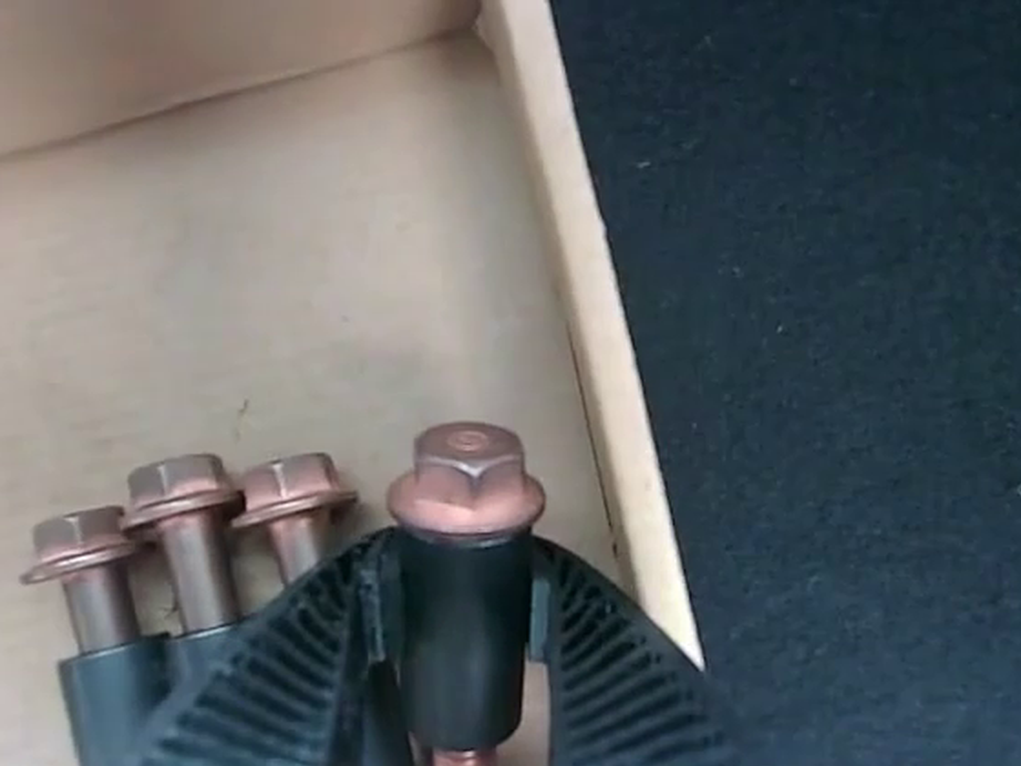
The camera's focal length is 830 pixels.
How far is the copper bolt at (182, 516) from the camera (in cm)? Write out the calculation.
True size ≈ 3.0 cm
Edge pixels: (182, 456), (182, 626)
Size in pixels = 626 - 456 = 170 px
Depth = focal length * true size / size in pixels = 830 * 3.0 / 170 = 14.6 cm
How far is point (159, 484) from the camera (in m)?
0.145
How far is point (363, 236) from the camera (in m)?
0.158
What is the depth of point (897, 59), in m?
0.145
